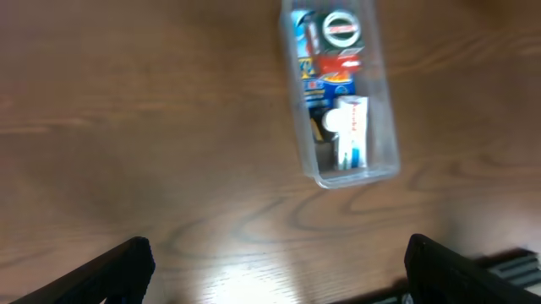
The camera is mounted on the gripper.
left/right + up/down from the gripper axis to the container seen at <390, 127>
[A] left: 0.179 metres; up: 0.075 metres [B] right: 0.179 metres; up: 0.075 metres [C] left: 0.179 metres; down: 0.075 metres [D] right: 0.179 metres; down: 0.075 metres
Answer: D
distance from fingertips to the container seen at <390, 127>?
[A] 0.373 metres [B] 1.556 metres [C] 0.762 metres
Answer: A
